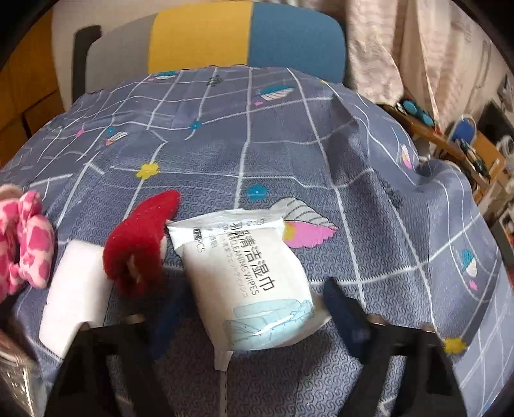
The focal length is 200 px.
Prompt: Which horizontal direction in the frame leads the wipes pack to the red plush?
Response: Left.

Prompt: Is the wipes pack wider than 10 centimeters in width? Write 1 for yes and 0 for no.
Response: 0

